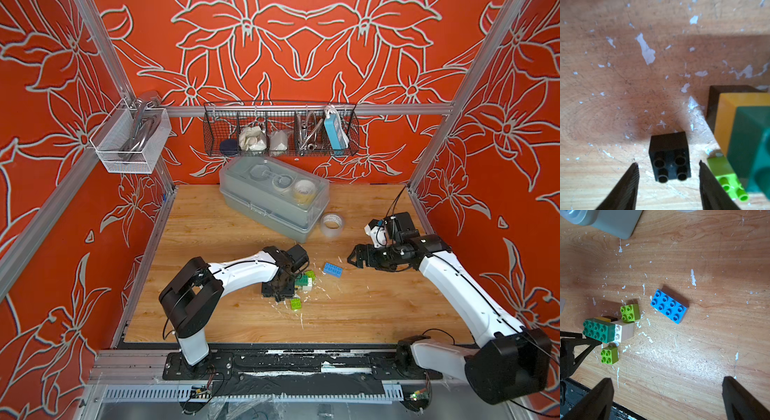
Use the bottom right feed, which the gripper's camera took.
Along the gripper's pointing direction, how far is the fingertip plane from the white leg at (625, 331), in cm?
15.6 cm
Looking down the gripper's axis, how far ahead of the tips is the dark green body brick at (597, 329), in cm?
14.3 cm
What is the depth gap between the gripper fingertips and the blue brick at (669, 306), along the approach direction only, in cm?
14.4 cm
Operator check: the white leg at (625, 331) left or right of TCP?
Left
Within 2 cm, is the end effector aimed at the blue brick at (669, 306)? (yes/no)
Yes
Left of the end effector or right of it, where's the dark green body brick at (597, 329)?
Left
